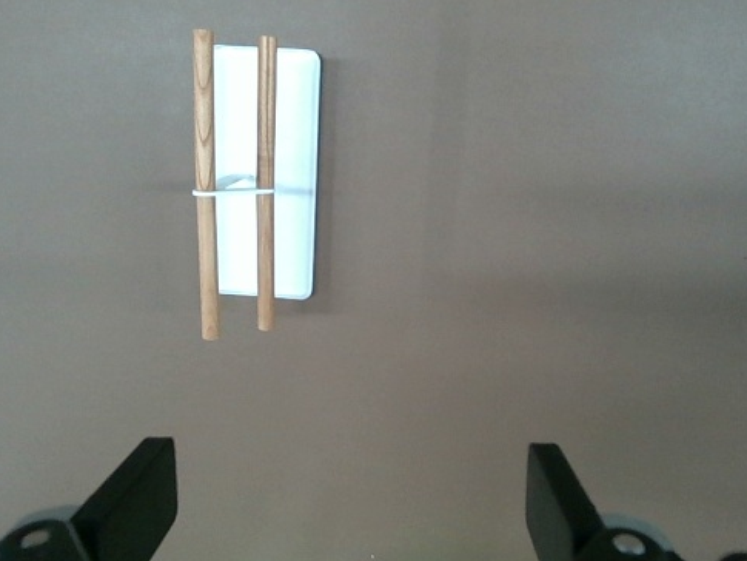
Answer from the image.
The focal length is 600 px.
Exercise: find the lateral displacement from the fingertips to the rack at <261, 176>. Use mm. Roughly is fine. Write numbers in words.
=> ninety-five millimetres to the left
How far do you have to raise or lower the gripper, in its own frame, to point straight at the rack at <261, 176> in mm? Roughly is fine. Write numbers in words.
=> ninety-five millimetres up
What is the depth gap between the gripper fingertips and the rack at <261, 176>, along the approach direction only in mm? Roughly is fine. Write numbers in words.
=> three hundred twenty-eight millimetres
